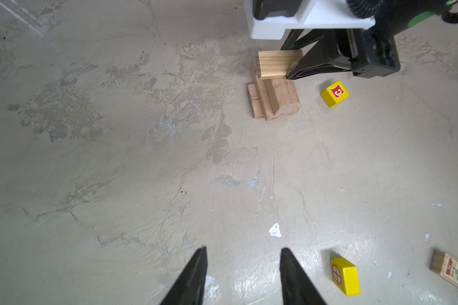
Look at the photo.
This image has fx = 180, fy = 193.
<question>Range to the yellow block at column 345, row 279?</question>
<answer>about 22.4 cm</answer>
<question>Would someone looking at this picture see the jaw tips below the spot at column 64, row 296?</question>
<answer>no</answer>
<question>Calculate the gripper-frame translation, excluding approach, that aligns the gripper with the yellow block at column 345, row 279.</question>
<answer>right: 12.7 cm / down: 16.0 cm</answer>
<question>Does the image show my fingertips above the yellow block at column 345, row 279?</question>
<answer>yes</answer>
